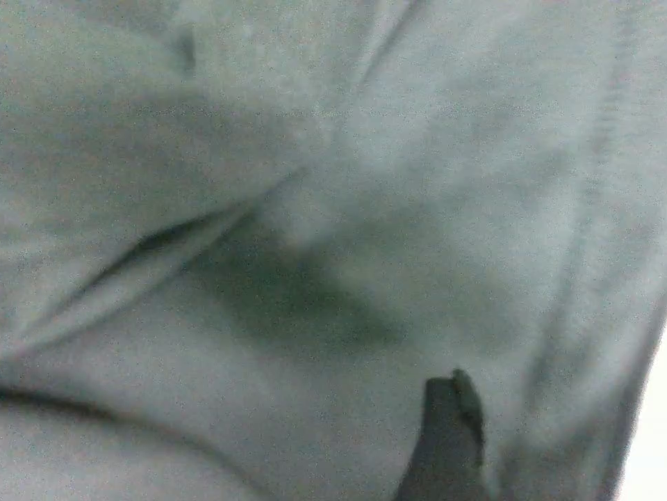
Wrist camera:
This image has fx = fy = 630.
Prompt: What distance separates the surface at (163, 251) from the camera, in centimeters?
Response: 17.0

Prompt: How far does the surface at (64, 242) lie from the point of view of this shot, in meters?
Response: 0.166

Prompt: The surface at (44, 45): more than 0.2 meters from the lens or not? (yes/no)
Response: No.

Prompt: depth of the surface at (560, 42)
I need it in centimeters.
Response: 16.2

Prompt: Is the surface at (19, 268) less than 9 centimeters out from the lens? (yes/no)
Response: No.

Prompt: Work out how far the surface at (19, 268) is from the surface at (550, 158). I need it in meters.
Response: 0.140

